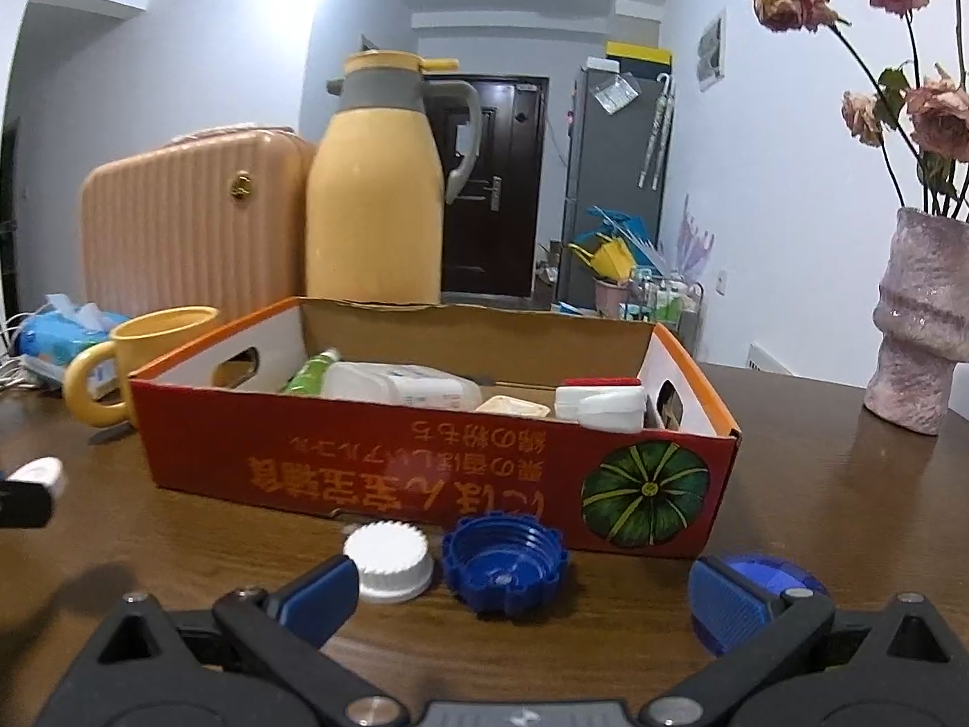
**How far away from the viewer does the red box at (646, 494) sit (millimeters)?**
229 millimeters.

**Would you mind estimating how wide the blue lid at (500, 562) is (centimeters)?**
5.0 centimeters.

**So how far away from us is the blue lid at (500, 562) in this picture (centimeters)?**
22.0 centimeters.

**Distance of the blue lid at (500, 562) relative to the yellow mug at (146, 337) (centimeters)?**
29.5 centimeters.

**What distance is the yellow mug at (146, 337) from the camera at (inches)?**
11.3 inches.

